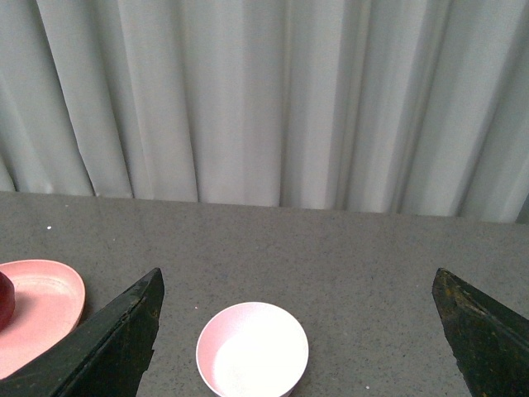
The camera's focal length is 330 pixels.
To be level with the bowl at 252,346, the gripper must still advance 19.0 cm.
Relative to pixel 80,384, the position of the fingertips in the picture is higher.
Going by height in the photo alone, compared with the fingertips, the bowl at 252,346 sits lower.
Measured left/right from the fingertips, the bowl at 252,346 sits 2.4 cm to the left.
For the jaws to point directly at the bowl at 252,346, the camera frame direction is down.
